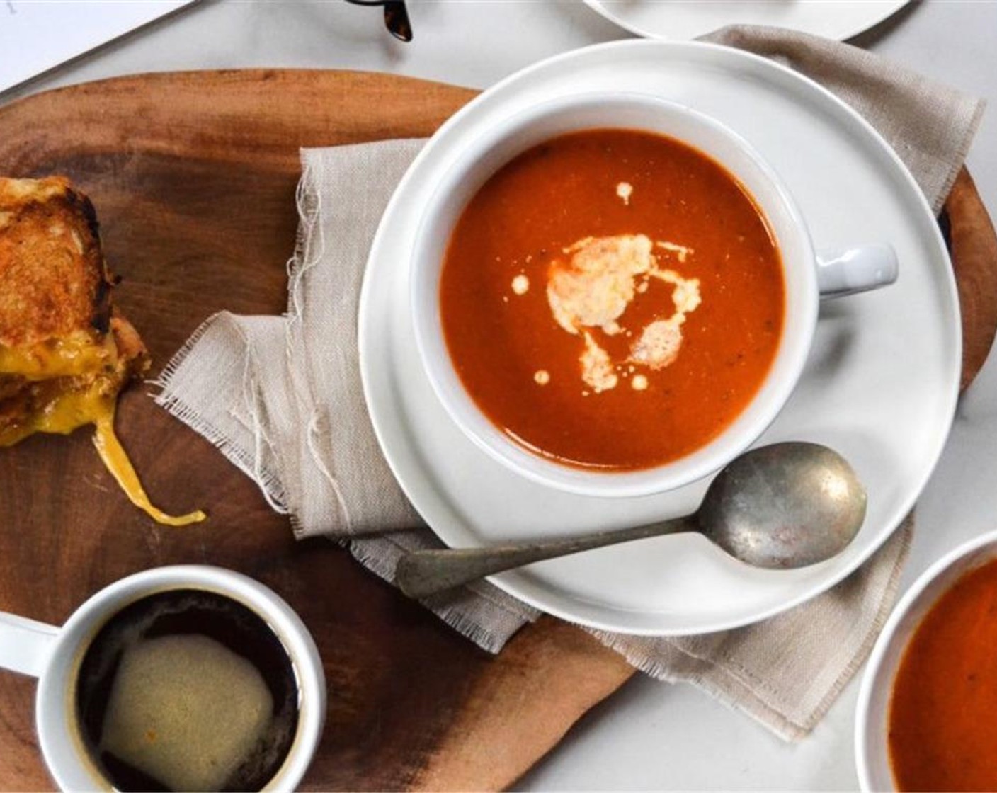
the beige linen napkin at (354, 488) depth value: 74.9 centimeters
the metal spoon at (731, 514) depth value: 71.4 centimeters
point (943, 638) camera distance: 72.4 centimeters
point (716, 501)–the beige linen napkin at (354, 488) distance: 14.2 centimeters
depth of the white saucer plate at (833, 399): 72.0 centimeters
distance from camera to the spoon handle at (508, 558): 70.7 centimeters
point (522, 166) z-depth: 68.6 centimeters
